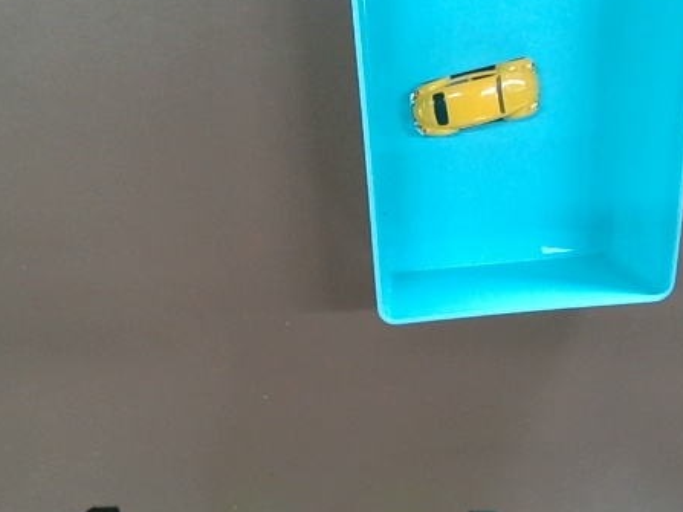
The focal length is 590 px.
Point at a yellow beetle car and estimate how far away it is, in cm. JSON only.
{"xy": [498, 92], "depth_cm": 48.3}
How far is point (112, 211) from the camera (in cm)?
56.4
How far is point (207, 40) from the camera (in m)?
0.506
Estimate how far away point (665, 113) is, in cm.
44.7
